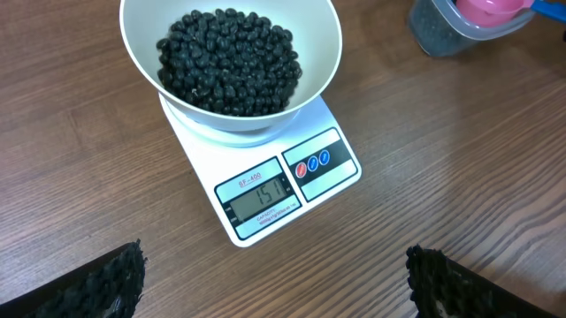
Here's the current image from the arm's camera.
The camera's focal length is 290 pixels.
distance, fingertips to the scale at 264,196 (mm) ... 174
the beans at 231,61 left or right of hand ... left
Wrist image vertical direction from the gripper axis for the bowl at 327,61 ... up
viewer distance to the beans at 231,61 (mm) ... 263
the bowl at 327,61 depth along approach from the jaw tips (mm) ... 182
the bowl at 327,61 side relative to gripper (left/right) ... right
Hand cam up/down from the tool axis for the beans at 231,61 ... up
